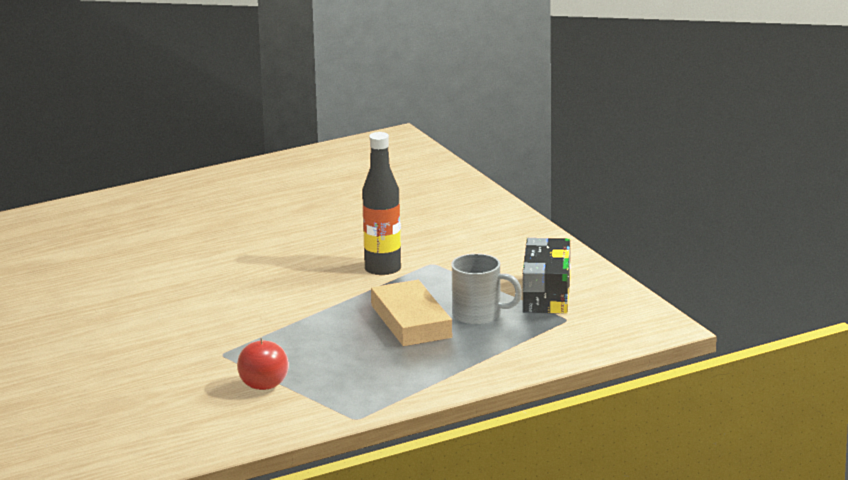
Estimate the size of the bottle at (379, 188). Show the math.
Physical size ≈ 23.7 cm
Endpoints: (378, 132), (383, 274)
Apparent size = √((383 − 378)² + (274 − 132)²) = 142 px
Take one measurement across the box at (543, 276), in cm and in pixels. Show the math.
Physical size ≈ 7.4 cm
Endpoints: (522, 276), (570, 276)
Apparent size = 570 − 522 = 48 px
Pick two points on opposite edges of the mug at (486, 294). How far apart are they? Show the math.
Physical size ≈ 11.0 cm
Endpoints: (485, 254), (487, 322)
Apparent size = √((487 − 485)² + (322 − 254)²) = 68 px
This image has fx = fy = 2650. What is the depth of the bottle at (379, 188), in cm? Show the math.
Distance = focal length × physical size / apparent size = 2650 × 23.7 / 142 = 442.3 cm
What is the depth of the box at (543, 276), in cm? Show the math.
Distance = focal length × physical size / apparent size = 2650 × 7.4 / 48 = 408.5 cm
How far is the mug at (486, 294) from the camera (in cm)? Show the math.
Distance = focal length × physical size / apparent size = 2650 × 11.0 / 68 = 428.7 cm
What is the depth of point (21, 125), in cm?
674.6
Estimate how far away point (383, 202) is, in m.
4.23
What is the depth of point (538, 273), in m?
4.11
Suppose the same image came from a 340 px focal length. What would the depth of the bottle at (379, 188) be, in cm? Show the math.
Distance = focal length × physical size / apparent size = 340 × 23.7 / 142 = 56.7 cm
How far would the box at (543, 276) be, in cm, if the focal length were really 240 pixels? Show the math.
Distance = focal length × physical size / apparent size = 240 × 7.4 / 48 = 37.0 cm
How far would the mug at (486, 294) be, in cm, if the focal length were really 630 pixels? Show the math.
Distance = focal length × physical size / apparent size = 630 × 11.0 / 68 = 101.9 cm
